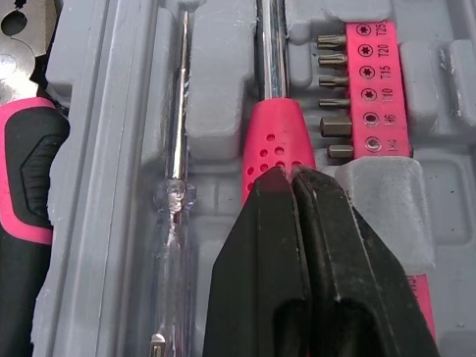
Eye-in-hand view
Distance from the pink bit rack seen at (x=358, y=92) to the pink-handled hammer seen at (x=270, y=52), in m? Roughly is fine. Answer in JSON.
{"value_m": 0.03}
